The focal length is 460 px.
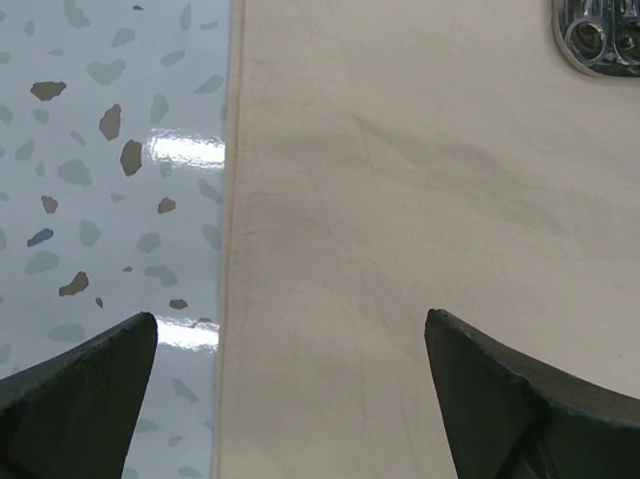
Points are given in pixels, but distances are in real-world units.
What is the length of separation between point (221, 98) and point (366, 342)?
0.550 feet

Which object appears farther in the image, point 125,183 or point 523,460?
point 125,183

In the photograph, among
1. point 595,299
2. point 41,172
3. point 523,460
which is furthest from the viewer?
point 595,299

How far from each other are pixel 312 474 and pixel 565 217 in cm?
21.9

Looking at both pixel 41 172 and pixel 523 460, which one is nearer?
pixel 523 460

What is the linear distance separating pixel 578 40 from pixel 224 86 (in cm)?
21.1

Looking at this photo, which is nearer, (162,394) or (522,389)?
(522,389)

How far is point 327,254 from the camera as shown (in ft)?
0.893

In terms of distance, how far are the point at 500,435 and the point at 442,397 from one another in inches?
1.53

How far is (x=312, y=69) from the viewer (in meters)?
0.268

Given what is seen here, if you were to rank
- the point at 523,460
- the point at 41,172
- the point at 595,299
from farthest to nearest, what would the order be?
the point at 595,299 > the point at 41,172 > the point at 523,460

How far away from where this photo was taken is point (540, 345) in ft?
0.923

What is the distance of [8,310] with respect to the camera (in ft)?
0.862

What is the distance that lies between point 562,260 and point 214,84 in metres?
0.234

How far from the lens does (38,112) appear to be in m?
0.261

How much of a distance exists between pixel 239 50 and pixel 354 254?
5.38 inches

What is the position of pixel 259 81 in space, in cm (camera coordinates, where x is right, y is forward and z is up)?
(-3.5, 26.7, 9.1)

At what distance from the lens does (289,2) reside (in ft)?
0.874

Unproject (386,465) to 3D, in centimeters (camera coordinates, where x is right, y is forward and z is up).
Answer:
(4.0, 27.8, -13.7)

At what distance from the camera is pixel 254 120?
267 mm

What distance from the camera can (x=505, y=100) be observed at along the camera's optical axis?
0.905ft

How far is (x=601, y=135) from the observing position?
0.280 metres

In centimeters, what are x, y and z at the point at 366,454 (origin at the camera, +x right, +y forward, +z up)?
(2.8, 27.7, -13.0)
